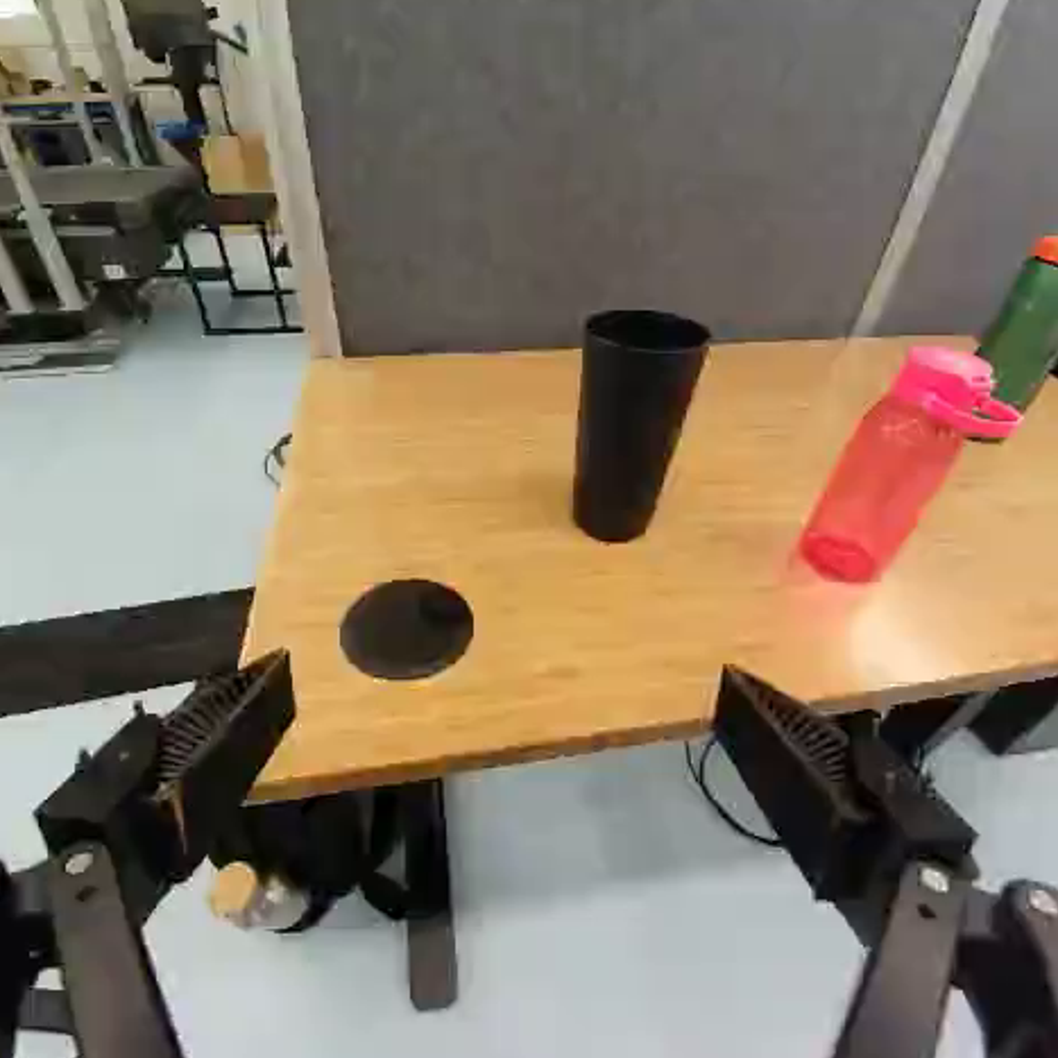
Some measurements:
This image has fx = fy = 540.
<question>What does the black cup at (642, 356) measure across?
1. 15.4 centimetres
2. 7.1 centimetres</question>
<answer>2.</answer>
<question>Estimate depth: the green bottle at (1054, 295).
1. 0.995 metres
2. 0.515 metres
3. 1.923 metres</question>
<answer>2.</answer>
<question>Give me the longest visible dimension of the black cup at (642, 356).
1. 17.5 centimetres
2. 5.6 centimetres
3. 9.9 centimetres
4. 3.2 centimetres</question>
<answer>1.</answer>
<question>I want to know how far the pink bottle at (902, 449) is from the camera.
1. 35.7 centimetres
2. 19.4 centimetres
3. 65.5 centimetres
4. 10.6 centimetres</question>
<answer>1.</answer>
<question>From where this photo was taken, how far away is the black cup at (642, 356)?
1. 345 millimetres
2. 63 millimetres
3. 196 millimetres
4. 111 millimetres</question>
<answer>1.</answer>
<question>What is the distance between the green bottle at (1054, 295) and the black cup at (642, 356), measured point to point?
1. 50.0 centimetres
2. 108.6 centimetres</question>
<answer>1.</answer>
